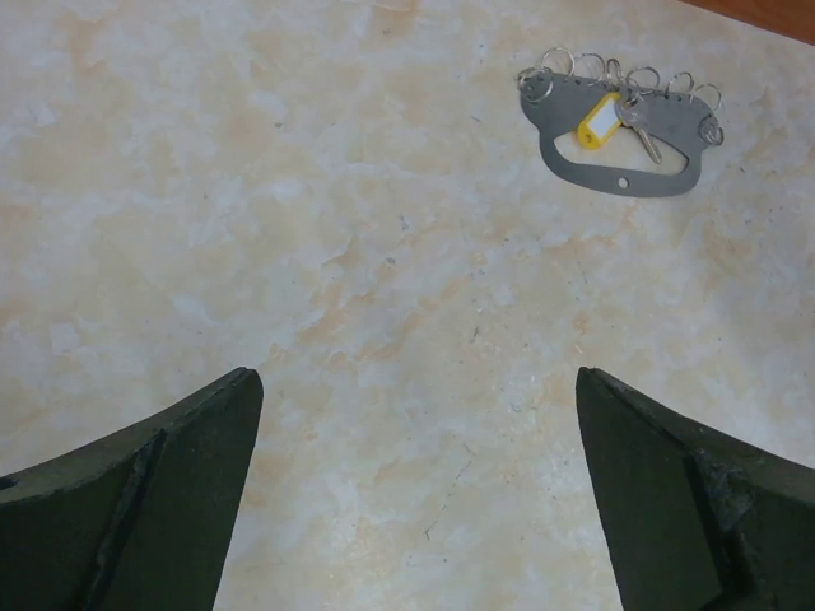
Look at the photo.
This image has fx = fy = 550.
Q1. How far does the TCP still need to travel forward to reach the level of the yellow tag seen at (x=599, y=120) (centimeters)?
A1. 26.6 centimeters

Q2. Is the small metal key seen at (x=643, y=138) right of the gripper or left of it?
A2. right

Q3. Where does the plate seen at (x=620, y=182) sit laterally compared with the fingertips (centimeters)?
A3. right 14.2 centimeters

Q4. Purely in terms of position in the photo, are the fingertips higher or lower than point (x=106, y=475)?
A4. higher

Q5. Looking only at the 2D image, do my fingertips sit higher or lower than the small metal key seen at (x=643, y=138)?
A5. lower

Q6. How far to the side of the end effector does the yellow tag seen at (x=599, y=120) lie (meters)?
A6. right 0.127 meters

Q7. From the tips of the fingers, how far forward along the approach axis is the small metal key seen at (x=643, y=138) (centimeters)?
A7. 26.5 centimeters

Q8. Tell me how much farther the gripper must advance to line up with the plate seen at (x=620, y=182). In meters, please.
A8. 0.233 meters

